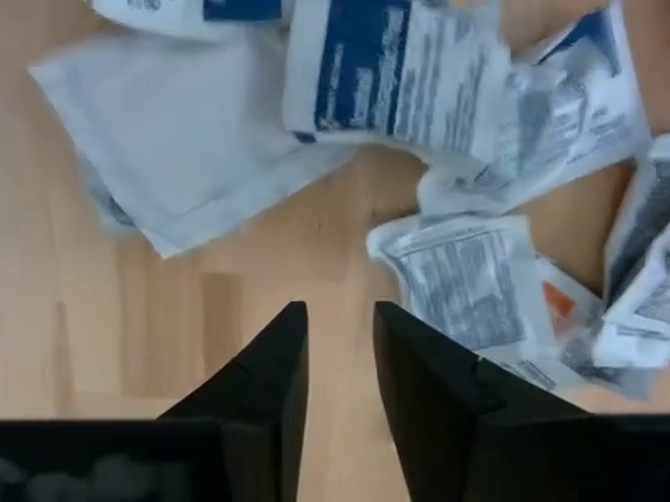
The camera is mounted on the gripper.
measured depth of the printed packet at (464, 285):
5.4 in
farthest of point (433, 458) and point (97, 265):
Point (97, 265)
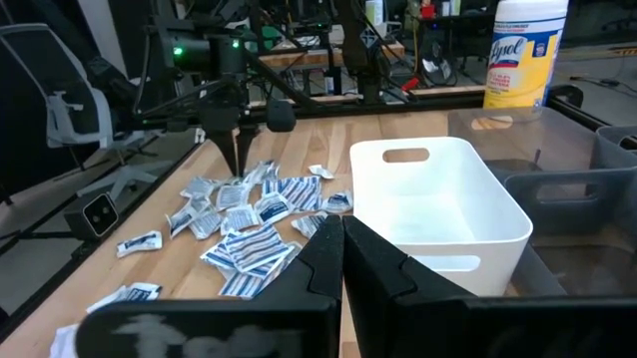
measured depth of the green indicator light at (177, 50):
15.3 in
farthest of point (234, 262) and the grey office chair at (75, 105):
The grey office chair at (75, 105)
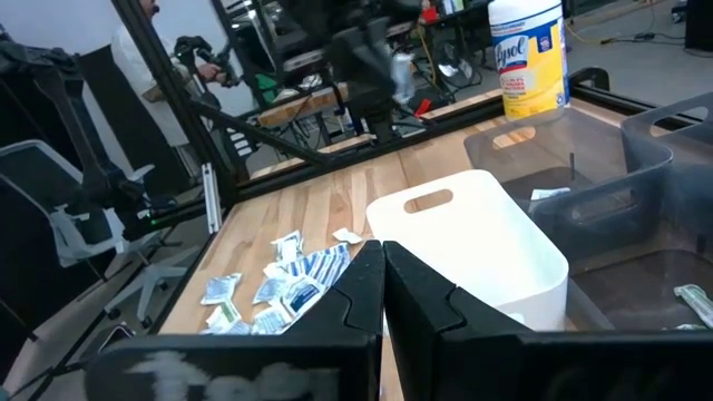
measured depth of point (700, 197):
11.0 in
farthest of point (246, 305) and the tray at (524, 277):
Point (246, 305)
